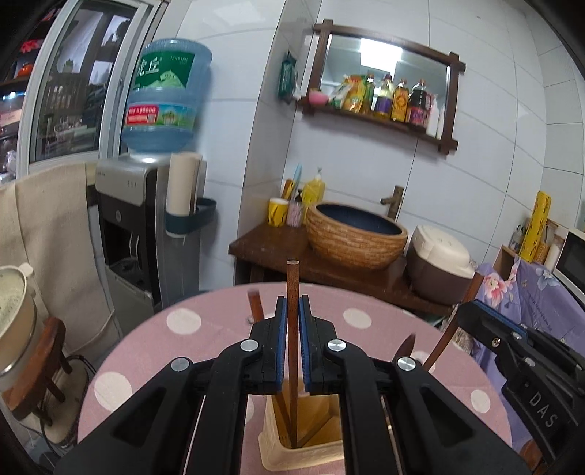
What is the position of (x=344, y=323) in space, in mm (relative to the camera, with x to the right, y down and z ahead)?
(114, 175, 469)

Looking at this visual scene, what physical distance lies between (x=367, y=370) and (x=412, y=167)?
1.055 metres

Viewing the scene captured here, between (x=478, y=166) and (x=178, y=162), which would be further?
(x=478, y=166)

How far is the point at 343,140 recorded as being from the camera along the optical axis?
93.4 centimetres

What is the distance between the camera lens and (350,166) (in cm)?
96.7

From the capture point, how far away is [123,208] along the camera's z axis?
1.732 ft

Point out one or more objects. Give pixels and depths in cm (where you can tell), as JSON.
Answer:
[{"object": "pink dotted table", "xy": [183, 322], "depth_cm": 37.6}, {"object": "cream utensil holder", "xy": [304, 453]}, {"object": "upright brown chopstick", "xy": [293, 278], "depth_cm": 11.6}, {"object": "water dispenser", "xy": [146, 227]}]

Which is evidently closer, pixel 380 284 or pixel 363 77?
pixel 380 284

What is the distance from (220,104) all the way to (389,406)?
0.833 metres

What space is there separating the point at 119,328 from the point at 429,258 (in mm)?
1314

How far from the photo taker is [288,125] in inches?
36.11

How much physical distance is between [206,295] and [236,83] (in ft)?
2.186

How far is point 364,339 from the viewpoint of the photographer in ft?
1.401

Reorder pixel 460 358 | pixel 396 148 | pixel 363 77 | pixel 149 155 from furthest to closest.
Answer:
pixel 396 148, pixel 363 77, pixel 149 155, pixel 460 358

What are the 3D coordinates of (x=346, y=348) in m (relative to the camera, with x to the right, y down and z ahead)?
(0.020, 0.038, 0.075)

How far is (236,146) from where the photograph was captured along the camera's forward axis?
0.671m

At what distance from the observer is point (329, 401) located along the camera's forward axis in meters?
0.177

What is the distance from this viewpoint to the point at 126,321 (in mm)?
739
